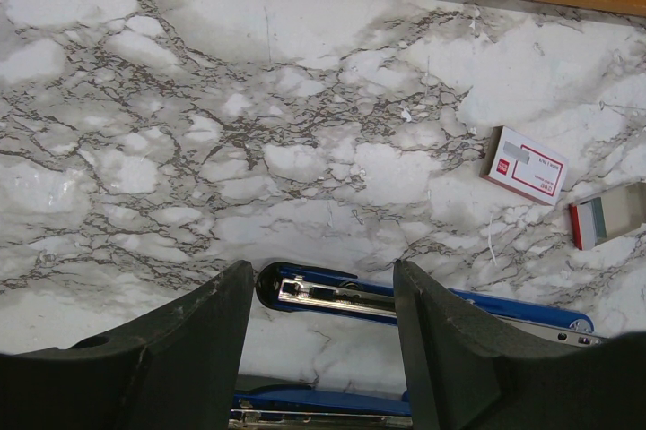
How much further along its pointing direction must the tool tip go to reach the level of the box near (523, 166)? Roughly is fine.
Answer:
13 centimeters more.
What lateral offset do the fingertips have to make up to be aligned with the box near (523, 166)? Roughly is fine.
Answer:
Just about 14 centimeters to the right.
